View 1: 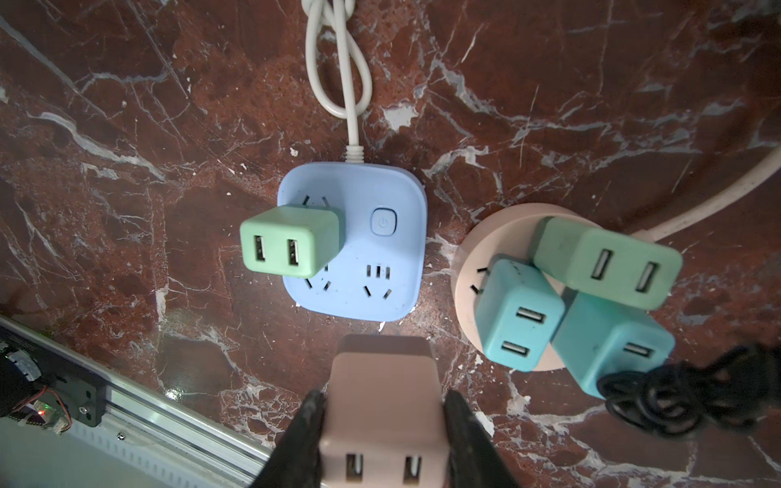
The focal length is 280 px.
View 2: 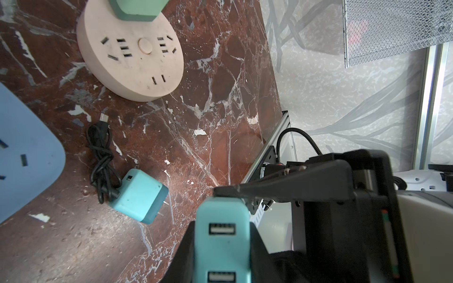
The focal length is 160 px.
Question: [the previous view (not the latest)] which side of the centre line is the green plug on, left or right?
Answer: Right

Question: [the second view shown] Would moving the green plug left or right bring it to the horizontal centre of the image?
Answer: Right

